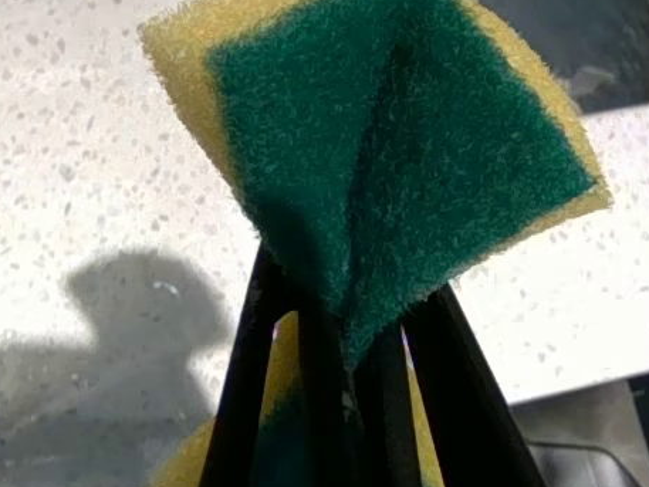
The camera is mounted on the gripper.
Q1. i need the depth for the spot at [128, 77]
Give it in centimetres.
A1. Somewhere near 32.1 centimetres.

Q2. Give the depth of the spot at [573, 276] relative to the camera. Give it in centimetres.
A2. The depth is 34.5 centimetres.

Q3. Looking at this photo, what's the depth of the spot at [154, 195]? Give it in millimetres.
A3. That's 316 millimetres.

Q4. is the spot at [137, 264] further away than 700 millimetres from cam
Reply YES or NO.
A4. NO.

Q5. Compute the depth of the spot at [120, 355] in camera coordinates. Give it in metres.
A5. It's about 0.303 metres away.

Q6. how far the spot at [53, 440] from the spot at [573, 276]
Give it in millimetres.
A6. Looks like 192 millimetres.

